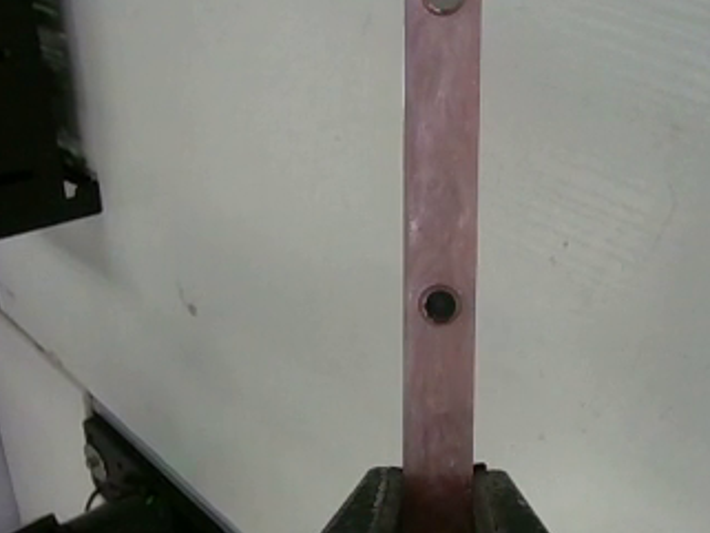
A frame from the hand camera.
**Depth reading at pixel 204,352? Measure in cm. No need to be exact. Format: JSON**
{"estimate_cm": 48}

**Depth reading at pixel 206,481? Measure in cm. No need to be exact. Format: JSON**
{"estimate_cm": 53}

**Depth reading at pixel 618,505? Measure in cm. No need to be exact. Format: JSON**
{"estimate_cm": 29}

